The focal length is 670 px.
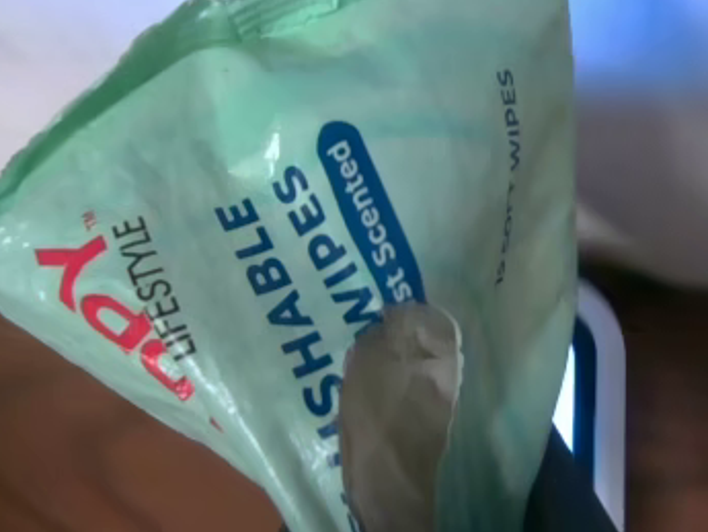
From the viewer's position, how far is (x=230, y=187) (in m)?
0.072

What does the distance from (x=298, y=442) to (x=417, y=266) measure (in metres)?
0.022

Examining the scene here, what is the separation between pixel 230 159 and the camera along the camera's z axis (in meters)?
0.073

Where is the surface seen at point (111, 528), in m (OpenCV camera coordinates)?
(-0.103, 0.113, 0.300)

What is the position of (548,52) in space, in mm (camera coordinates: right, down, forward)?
(26, -29, 86)

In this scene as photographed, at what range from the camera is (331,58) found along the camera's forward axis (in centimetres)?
7.6

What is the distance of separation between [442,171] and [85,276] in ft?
0.129

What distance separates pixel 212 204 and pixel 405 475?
0.034 m

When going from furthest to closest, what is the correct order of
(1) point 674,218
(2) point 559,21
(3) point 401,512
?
(1) point 674,218 > (2) point 559,21 > (3) point 401,512

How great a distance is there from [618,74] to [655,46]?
1.3 cm

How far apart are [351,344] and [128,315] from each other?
2.3 cm

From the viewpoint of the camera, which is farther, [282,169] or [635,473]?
[635,473]

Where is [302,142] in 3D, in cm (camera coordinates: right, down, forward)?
(-0.5, -1.3, 7.2)

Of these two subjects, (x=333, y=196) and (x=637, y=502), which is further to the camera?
(x=637, y=502)

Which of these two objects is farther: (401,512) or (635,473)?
(635,473)

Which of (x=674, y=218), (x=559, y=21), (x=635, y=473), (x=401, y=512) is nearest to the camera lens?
(x=401, y=512)

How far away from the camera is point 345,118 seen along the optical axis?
7.3cm

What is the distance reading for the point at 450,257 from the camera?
7.5 cm

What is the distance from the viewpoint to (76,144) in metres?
0.074

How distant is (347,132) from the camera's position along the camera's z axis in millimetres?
73

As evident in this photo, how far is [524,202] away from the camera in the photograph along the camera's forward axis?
81mm

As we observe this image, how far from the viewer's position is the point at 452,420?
0.223ft
